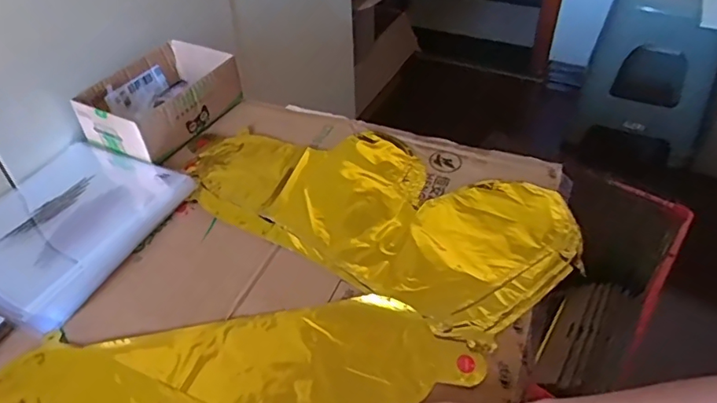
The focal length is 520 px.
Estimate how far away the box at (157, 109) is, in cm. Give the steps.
Edges: (87, 140), (233, 56)
True size ≈ 22.6 cm
Apparent size = √((233 - 87)² + (140 - 56)²) = 168 px
Distance from the camera = focal length · true size / apparent size = 520 · 22.6 / 168 = 70.0 cm
